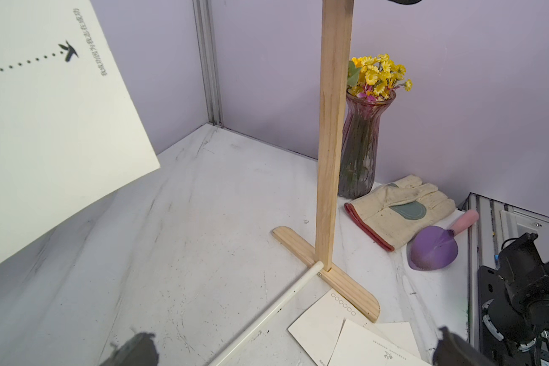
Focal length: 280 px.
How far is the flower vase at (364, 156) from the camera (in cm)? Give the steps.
Actual size ~ 19.8 cm
Edge pixels: (360, 196), (370, 101)
Apparent size = sqrt((370 - 360)**2 + (196 - 101)**2) = 96 px
Distance from the camera = focal length * actual size / apparent size = 280 * 19.8 / 96 = 57.8 cm
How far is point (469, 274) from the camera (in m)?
0.509
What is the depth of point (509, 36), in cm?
49.8
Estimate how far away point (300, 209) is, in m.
0.593
